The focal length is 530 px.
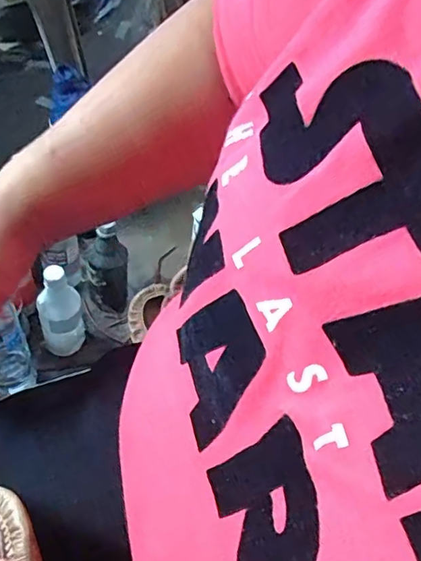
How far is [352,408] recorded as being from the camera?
0.15 meters

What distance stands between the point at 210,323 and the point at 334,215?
0.06 metres

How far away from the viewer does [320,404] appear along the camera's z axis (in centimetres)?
16.2

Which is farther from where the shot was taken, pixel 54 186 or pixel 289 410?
pixel 54 186

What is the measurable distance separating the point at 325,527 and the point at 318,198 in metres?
0.10

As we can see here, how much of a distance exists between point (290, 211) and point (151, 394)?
0.12m

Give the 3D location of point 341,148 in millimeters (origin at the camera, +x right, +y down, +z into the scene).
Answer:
(40, -40, 185)

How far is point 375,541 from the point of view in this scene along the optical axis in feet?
0.42

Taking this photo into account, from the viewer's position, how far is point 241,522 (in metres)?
0.18

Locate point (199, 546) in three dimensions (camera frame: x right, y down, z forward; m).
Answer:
(-0.004, 0.105, 0.194)

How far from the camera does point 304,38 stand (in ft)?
0.73

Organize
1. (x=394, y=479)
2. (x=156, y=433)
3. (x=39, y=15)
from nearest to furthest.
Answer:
1. (x=394, y=479)
2. (x=156, y=433)
3. (x=39, y=15)

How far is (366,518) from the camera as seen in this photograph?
13.3 cm

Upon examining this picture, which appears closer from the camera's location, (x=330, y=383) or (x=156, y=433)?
(x=330, y=383)

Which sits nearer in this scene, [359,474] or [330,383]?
[359,474]

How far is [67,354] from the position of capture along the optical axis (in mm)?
853

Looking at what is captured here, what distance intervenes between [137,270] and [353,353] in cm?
84.6

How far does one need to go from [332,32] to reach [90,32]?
150.9 cm

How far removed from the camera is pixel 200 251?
0.761 feet

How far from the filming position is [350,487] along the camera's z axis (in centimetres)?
14.0

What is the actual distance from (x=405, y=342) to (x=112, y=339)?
2.571 ft

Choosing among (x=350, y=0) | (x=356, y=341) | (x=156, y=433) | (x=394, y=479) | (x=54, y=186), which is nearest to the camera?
(x=394, y=479)

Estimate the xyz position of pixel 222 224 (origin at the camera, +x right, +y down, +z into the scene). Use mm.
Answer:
(4, -20, 213)
